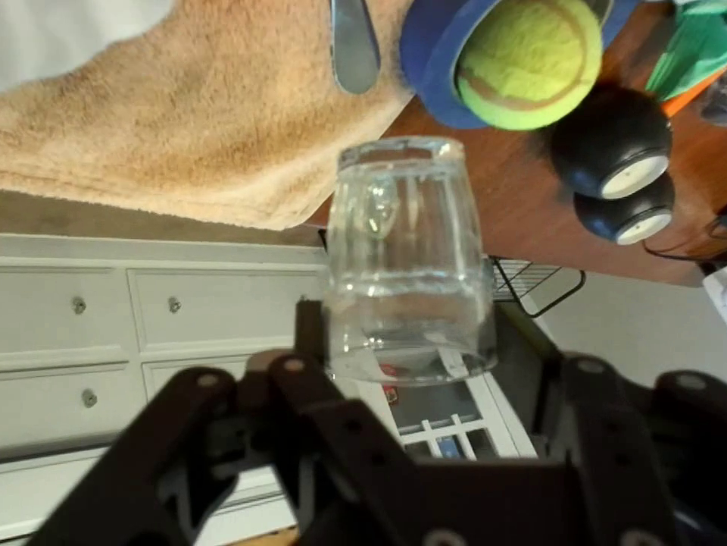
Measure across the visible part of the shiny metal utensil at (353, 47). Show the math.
Physical span: about 2.3 cm
Opposite edges: (331, 47), (378, 47)
Apparent span = 378 - 331 = 47 px
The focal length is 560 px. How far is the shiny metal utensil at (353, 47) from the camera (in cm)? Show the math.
Depth = focal length * physical span / apparent span = 560 * 2.3 / 47 = 27.4 cm
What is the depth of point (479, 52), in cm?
24.1
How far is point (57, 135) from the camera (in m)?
0.24
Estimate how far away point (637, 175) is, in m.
0.34
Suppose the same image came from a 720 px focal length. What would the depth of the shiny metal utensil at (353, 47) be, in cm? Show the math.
Depth = focal length * physical span / apparent span = 720 * 2.3 / 47 = 35.2 cm
